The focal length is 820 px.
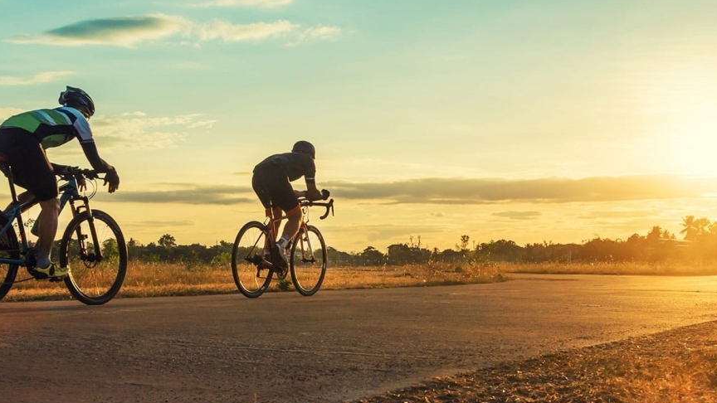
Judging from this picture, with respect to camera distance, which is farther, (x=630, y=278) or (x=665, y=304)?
(x=630, y=278)

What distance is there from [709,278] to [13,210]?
792 inches

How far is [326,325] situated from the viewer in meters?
6.97

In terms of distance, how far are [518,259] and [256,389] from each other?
54.7 metres

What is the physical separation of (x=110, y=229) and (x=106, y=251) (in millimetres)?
274

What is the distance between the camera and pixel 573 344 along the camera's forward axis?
6209 millimetres

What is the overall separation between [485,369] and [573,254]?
2528 inches

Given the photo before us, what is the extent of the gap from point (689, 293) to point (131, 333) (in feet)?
32.1

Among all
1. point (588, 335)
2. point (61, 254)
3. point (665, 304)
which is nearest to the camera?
point (588, 335)

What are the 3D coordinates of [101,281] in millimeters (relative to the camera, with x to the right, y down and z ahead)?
(-2742, 855, 8785)

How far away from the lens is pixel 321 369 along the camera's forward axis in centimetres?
490

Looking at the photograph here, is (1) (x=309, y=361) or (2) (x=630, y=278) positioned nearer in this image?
(1) (x=309, y=361)

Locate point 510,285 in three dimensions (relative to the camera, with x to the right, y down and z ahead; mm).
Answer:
(2868, 1587, 15432)

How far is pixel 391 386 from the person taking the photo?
4428mm

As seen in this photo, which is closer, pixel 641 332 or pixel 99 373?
pixel 99 373

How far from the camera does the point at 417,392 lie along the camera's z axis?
428 cm

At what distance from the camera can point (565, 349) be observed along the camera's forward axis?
5.91 m

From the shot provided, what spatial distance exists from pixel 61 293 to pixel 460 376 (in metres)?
7.45

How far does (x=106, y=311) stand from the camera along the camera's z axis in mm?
7789

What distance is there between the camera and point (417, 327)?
7023 millimetres

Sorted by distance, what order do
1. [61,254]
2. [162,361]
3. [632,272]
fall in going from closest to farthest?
[162,361]
[61,254]
[632,272]

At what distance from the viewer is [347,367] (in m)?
4.98

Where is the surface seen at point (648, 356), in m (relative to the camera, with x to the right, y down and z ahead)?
(1.99, 1.07, 5.61)
